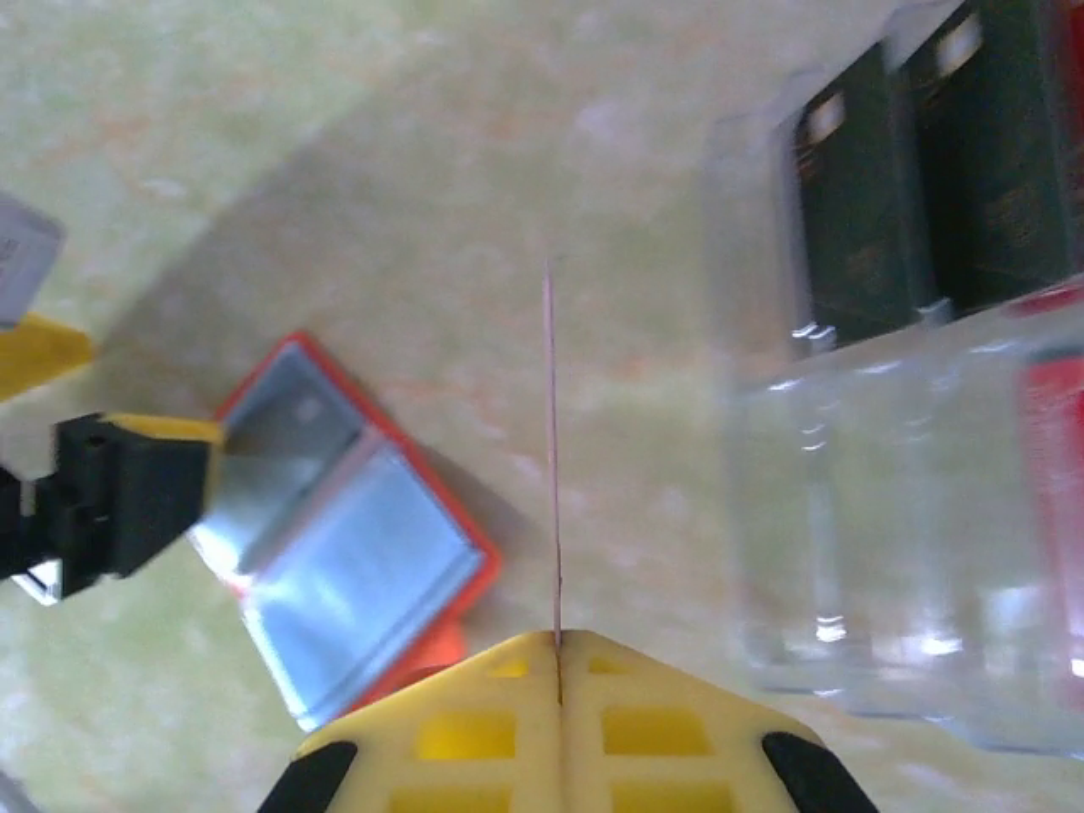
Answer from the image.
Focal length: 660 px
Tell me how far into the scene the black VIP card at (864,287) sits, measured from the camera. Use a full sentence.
The photo places the black VIP card at (864,287) at a depth of 200 mm.
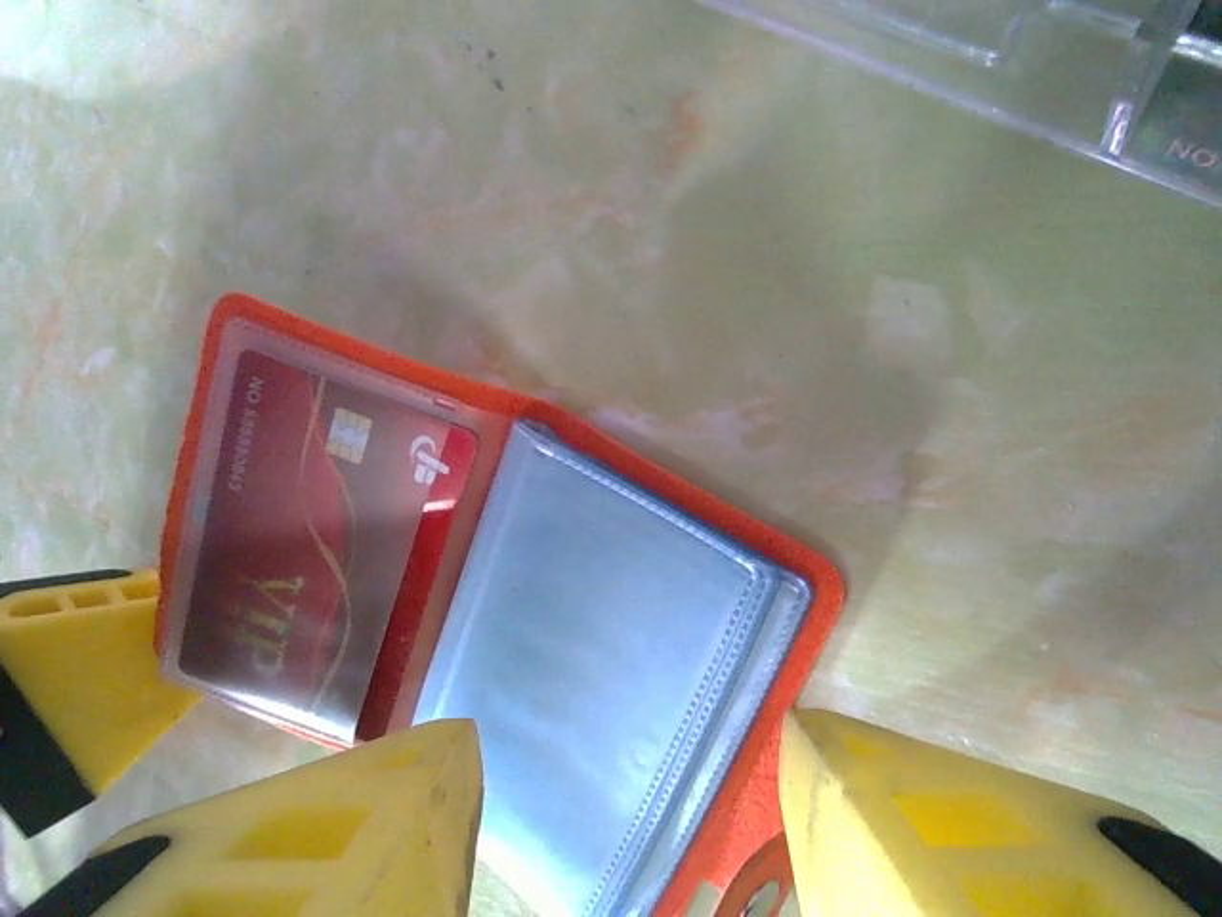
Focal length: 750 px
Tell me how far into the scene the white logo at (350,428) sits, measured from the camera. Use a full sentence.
The photo places the white logo at (350,428) at a depth of 159 mm.
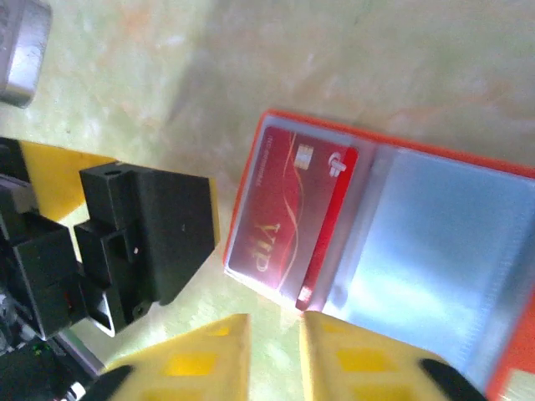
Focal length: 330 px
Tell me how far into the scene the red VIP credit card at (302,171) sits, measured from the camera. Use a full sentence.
The photo places the red VIP credit card at (302,171) at a depth of 166 mm.
